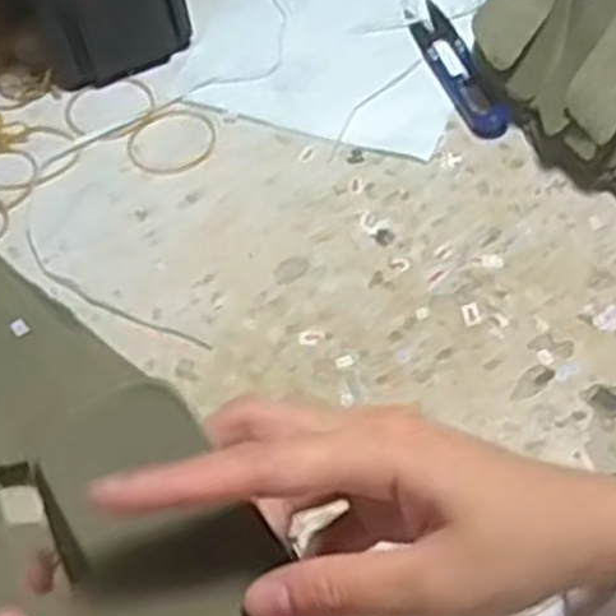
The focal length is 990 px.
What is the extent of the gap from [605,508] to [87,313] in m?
0.273

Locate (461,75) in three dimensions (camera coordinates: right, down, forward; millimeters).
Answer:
(82, -123, 527)

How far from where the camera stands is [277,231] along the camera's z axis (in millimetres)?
487

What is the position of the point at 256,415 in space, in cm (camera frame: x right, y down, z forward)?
(-1.5, 3.3, 31.0)

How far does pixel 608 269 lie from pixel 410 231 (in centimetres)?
9.7

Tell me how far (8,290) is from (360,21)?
0.798 feet

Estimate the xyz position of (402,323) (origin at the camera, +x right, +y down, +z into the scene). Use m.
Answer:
(0.044, 0.007, 0.452)

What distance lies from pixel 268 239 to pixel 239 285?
28 mm

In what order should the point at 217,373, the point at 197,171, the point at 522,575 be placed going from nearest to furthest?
the point at 522,575, the point at 217,373, the point at 197,171

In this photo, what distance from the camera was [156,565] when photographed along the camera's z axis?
29.2cm

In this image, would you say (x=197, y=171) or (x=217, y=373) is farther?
(x=197, y=171)

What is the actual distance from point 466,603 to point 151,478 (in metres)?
0.093

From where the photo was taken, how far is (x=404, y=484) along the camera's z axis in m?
0.275

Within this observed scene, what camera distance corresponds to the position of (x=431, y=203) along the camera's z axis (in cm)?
48.9

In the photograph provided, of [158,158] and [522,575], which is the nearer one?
[522,575]

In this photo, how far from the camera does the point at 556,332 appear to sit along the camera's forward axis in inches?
17.34

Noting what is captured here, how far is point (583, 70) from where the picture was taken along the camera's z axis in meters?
0.456

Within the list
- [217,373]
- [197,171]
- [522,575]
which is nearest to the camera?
[522,575]

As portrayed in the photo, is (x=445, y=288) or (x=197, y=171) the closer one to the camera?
(x=445, y=288)

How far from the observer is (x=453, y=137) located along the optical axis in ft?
1.666

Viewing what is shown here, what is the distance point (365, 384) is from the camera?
436 millimetres

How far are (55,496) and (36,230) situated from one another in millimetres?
236

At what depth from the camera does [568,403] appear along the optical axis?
0.420 m
